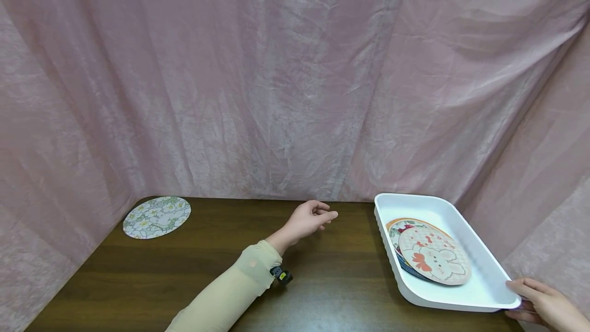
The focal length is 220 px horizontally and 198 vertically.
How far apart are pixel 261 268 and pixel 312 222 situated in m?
0.15

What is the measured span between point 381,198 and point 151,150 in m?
0.70

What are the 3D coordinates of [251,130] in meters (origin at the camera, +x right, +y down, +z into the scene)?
(-0.120, -0.099, 0.577)

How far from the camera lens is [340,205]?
0.78 m

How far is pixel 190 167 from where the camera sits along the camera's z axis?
672mm

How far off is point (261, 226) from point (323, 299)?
0.27 m

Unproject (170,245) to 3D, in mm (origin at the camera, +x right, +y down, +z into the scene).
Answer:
(-346, 243, 602)

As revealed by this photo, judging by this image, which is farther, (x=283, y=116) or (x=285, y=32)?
(x=283, y=116)

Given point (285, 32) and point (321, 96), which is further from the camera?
point (321, 96)

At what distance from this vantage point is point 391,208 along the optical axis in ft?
2.32

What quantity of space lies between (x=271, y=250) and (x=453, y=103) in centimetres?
53.7

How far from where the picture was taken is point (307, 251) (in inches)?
23.62

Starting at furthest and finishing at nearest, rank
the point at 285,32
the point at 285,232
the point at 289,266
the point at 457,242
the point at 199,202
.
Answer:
the point at 199,202
the point at 457,242
the point at 289,266
the point at 285,232
the point at 285,32

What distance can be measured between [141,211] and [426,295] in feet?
2.65

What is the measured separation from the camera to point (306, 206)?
539mm

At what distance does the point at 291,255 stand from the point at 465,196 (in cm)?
59.8

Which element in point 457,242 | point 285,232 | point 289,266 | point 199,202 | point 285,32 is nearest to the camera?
point 285,32

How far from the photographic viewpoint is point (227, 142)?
0.62 meters

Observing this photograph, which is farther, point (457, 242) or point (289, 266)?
point (457, 242)

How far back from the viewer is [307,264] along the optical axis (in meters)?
0.57

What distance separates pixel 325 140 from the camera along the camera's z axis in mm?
590

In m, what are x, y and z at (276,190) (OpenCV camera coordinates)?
(-0.070, 0.093, 0.725)

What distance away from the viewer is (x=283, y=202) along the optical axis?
30.33 inches
